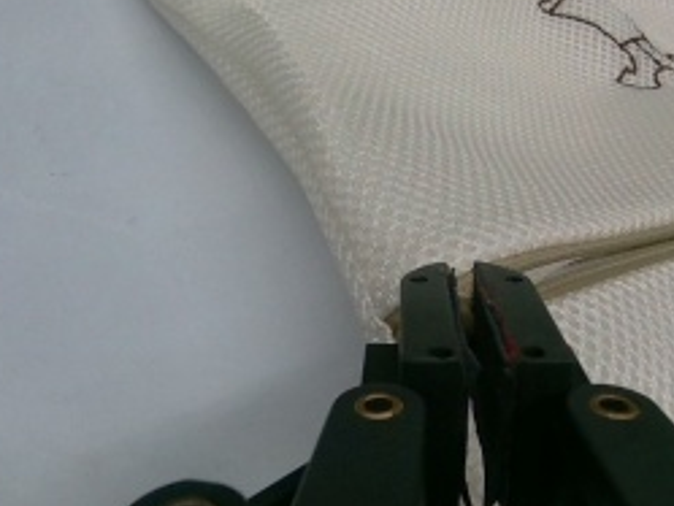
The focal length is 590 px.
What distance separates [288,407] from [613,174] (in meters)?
0.14

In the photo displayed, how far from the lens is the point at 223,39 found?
0.743ft

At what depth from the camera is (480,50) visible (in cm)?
24.7

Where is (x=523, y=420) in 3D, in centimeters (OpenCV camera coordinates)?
(2.5, 2.2, 7.5)

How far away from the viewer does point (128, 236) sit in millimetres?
195

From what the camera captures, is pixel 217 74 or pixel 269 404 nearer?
pixel 269 404

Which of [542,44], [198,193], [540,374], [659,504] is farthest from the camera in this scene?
[542,44]

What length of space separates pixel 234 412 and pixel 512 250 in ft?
0.29

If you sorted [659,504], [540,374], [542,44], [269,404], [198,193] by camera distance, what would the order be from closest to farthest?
[659,504], [540,374], [269,404], [198,193], [542,44]

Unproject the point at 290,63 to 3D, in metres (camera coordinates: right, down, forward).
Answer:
(-0.015, -0.066, 0.211)

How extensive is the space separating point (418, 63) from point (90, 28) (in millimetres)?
137

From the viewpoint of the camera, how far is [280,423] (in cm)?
15.9

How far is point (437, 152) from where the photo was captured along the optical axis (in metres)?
0.20

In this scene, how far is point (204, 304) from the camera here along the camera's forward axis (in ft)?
0.59

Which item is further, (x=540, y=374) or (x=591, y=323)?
(x=591, y=323)

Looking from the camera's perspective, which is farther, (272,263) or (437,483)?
(272,263)

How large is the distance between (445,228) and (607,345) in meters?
0.06

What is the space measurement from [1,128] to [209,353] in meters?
0.12

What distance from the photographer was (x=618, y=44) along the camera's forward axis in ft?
0.85

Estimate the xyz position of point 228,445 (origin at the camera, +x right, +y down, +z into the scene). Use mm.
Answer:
(-28, 50, 156)

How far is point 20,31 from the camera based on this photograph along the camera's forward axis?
256 millimetres

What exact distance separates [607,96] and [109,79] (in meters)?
0.20

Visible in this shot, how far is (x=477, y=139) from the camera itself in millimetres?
210
